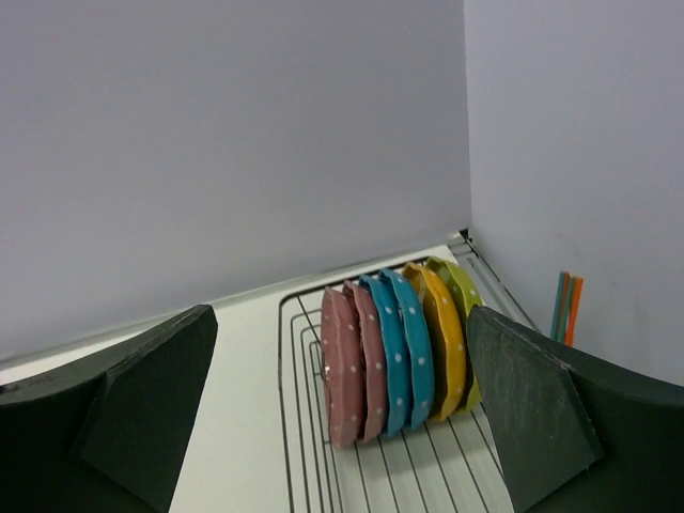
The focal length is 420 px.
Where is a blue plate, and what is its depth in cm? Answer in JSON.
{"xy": [417, 336], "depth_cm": 41.1}
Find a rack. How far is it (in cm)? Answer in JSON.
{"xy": [438, 467], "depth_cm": 48.8}
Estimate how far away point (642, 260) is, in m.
0.40
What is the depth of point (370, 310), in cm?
44.3
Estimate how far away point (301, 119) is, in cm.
65.6
